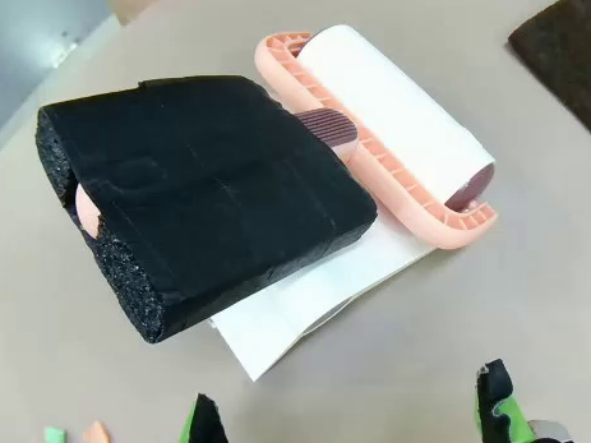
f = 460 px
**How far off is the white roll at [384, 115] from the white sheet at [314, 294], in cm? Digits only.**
8.8

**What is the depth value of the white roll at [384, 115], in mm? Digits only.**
196

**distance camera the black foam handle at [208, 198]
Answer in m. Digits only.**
0.122

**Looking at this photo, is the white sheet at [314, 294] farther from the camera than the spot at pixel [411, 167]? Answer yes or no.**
No.

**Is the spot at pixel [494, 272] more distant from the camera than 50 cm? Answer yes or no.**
No.

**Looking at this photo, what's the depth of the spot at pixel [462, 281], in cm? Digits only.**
23.0

